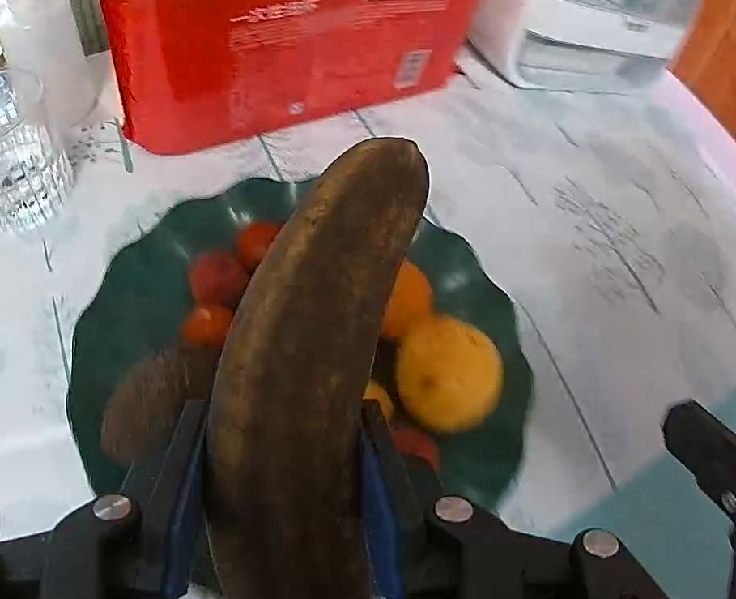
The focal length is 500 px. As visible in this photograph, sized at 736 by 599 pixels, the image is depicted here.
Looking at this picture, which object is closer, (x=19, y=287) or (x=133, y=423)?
(x=133, y=423)

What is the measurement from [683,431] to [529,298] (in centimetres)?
19.4

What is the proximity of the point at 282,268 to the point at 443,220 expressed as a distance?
0.801ft

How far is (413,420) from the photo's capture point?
0.24m

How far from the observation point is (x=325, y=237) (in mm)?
115

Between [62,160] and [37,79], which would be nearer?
[37,79]

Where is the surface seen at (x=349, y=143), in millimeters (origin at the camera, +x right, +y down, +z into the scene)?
(-12, -117, 362)

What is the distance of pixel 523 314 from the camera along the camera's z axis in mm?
312

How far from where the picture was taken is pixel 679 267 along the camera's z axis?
366 mm

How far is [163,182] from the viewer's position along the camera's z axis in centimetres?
31.6

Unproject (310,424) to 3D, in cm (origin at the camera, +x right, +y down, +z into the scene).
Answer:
(-1.1, 2.6, 10.0)

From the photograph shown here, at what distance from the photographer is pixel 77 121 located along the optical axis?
1.084 feet

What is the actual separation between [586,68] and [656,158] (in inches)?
4.53

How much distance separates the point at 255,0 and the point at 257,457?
24.4 centimetres

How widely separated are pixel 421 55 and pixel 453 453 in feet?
0.94

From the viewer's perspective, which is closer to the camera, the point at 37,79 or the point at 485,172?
the point at 37,79

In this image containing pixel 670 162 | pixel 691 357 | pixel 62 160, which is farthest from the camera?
pixel 670 162

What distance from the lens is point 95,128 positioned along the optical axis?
13.09 inches

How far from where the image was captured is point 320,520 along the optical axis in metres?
0.10

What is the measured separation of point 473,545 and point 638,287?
1.105 ft

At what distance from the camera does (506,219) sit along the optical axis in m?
0.35

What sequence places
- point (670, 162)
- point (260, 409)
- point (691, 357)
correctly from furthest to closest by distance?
point (670, 162) → point (691, 357) → point (260, 409)

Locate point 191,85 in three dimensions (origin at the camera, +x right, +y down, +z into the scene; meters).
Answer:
(-0.104, -0.132, 0.272)
